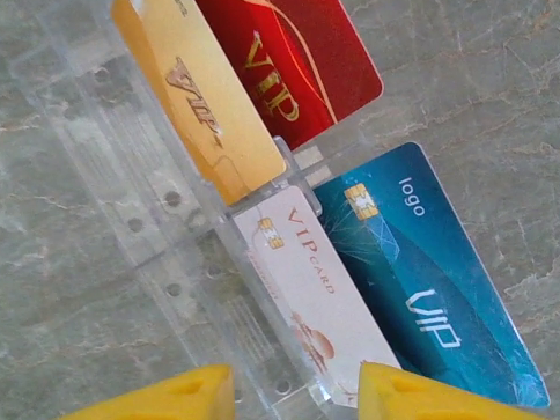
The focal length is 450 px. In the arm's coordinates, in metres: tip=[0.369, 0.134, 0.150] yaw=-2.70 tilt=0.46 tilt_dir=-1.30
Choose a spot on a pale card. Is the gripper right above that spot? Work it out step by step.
Pale card: pixel (308, 288)
Where the gripper would land: (278, 307)
Error right in the image: about 0.010 m
Error up in the image: about 0.009 m
Image right, in the arm's axes = (cos(yaw), sin(yaw)) = (cos(-2.70), sin(-2.70)) = (-0.904, -0.427)
Image up, in the arm's axes = (-sin(yaw), cos(yaw)) = (0.427, -0.904)
Move = error right * image right + error up * image up = 0.010 * (-0.904, -0.427) + 0.009 * (0.427, -0.904) = (-0.005, -0.012) m
New position = tip + move = (0.369, 0.134) + (-0.005, -0.012) = (0.364, 0.122) m
Distance to move = sqrt((-0.005)^2 + (-0.012)^2) = 0.013 m
Lined up (within 0.02 m)? 0.013 < 0.02, so yes
